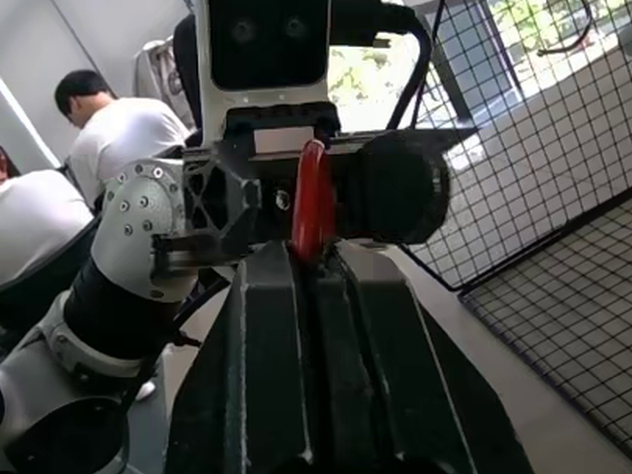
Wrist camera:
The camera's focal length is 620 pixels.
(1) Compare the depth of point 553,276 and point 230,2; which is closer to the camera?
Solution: point 230,2
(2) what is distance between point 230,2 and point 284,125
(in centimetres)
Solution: 4.4
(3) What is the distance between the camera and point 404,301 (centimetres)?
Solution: 7.6
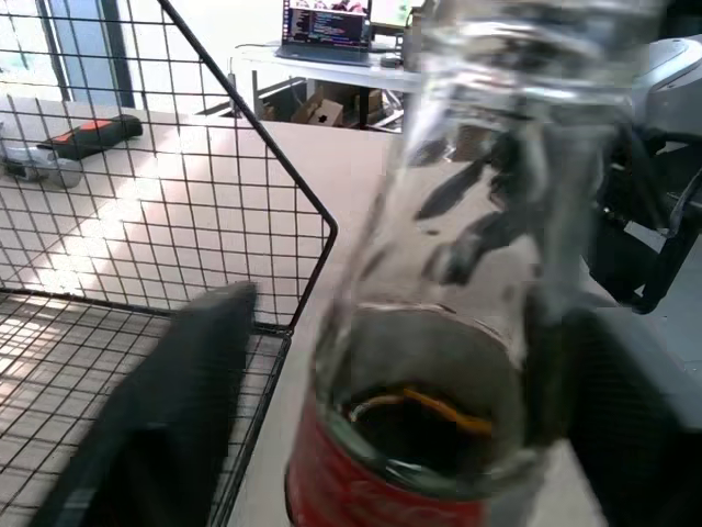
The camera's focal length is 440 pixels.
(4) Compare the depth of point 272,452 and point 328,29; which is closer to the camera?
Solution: point 272,452
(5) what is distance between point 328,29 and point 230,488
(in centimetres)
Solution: 161.7
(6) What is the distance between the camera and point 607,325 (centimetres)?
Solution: 7.4
